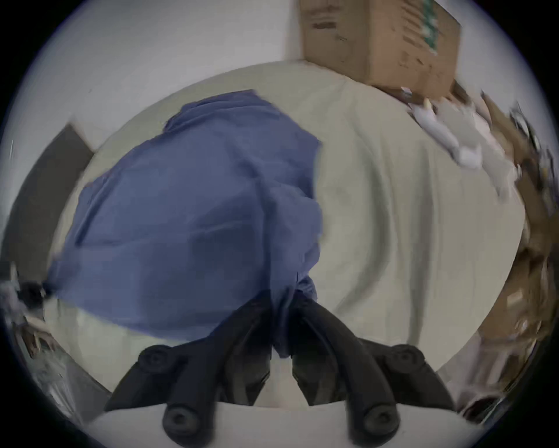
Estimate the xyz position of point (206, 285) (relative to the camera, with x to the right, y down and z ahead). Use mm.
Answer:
(-72, 60, 147)

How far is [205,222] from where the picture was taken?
17.4 centimetres

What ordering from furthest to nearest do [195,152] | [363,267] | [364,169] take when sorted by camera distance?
[195,152], [364,169], [363,267]

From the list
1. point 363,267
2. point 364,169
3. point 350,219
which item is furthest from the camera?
point 364,169

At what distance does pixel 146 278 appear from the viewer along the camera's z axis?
153 mm

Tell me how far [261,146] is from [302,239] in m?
0.14

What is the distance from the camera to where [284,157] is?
19.8cm

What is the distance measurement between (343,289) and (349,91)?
0.45m

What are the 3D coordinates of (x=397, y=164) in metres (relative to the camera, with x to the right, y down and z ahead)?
(0.160, -0.082, 0.178)

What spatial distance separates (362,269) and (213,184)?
0.19 meters

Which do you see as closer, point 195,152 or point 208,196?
point 208,196

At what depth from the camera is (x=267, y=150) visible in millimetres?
203

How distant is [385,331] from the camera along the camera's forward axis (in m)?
0.10

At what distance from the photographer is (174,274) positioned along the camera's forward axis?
15.3 centimetres

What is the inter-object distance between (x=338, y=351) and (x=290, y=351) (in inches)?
1.96

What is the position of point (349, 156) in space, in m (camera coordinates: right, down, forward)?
(0.089, -0.087, 0.189)

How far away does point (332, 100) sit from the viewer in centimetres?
27.4

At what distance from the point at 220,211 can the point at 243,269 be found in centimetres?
7.1

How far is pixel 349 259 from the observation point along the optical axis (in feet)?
0.43

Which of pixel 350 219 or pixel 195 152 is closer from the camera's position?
pixel 350 219

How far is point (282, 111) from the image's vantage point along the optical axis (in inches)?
10.15

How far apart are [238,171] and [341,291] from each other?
17.3 cm

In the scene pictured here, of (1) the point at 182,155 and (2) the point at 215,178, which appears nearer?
(2) the point at 215,178
